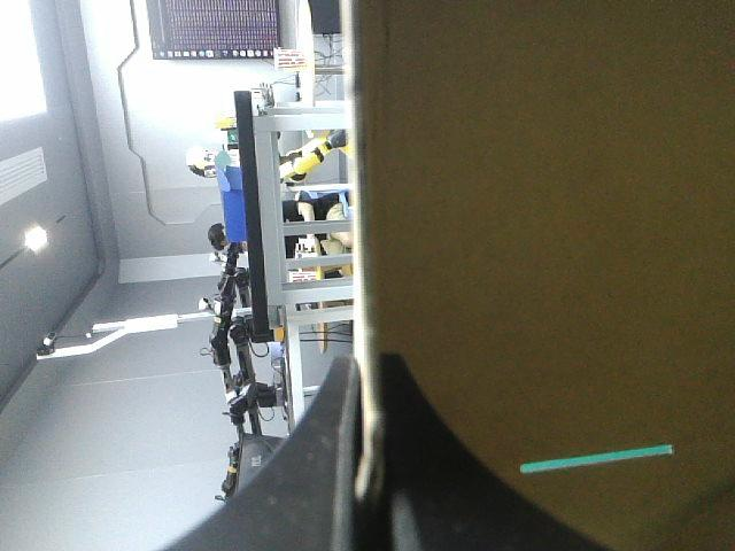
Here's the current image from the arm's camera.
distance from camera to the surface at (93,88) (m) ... 4.39
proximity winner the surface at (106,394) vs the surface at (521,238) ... surface at (521,238)
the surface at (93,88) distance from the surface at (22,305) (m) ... 1.72
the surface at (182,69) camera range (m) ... 4.48
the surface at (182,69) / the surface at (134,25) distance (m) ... 0.44
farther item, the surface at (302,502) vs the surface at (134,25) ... surface at (134,25)
